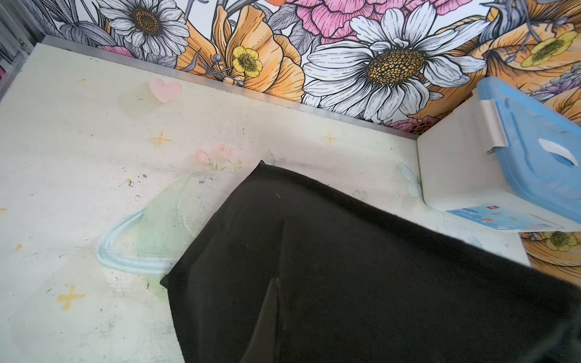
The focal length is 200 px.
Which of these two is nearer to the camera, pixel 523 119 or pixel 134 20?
pixel 134 20

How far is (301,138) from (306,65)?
0.134 meters

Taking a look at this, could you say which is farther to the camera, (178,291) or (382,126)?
(382,126)

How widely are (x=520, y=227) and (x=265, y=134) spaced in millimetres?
620

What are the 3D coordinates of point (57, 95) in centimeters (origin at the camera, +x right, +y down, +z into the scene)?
(-34.2, -11.4, 30.7)

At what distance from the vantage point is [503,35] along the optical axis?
348 mm

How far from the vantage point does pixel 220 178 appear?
34.5 centimetres

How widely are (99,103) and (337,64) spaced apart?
0.419 meters

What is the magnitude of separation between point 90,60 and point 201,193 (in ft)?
0.927

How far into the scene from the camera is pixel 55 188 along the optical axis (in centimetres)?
26.8

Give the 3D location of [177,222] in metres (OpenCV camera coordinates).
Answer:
(-0.158, 0.065, 0.301)

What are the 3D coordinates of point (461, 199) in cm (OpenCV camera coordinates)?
(36.1, 4.6, 41.5)

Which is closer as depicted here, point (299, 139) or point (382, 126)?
point (299, 139)

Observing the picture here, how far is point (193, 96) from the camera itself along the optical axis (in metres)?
0.381

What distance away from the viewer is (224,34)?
13.92 inches

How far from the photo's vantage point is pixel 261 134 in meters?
0.403

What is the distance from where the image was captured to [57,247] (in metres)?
0.249

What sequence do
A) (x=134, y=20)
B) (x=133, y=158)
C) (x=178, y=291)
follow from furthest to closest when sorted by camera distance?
(x=134, y=20), (x=133, y=158), (x=178, y=291)

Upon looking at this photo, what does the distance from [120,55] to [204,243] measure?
1.202 ft

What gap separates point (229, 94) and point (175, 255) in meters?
0.288

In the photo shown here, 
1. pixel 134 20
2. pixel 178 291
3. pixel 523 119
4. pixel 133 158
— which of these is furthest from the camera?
pixel 523 119

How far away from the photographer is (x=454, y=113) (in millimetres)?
460

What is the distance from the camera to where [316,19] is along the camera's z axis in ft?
1.087
